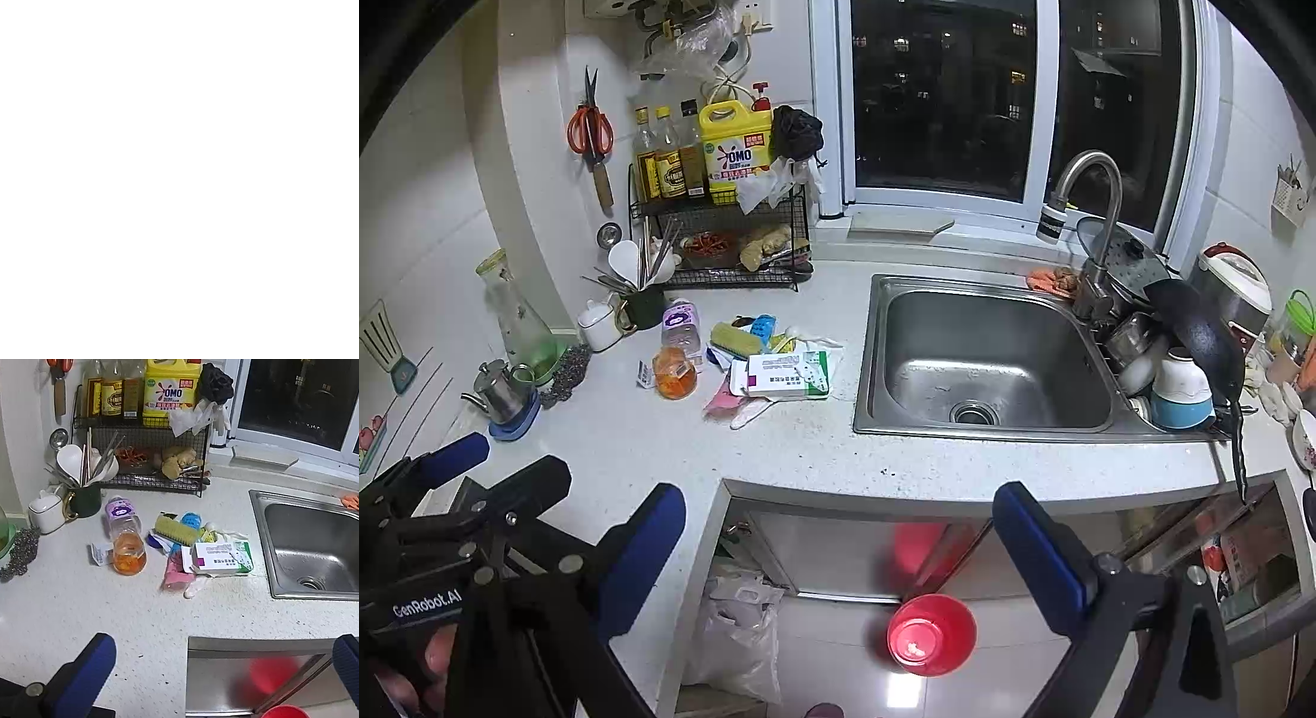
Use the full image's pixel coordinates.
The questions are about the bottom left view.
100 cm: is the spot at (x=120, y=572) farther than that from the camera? No.
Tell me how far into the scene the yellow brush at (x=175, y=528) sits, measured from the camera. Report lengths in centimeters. The depth is 51.1 cm.
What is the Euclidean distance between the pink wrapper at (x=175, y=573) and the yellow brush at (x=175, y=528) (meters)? 0.101 m or so.
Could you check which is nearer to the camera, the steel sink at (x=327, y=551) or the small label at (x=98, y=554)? Going with the small label.
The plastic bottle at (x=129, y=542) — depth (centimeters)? Its depth is about 46.5 cm.
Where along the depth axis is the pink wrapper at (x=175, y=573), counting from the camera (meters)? It's about 0.451 m away.
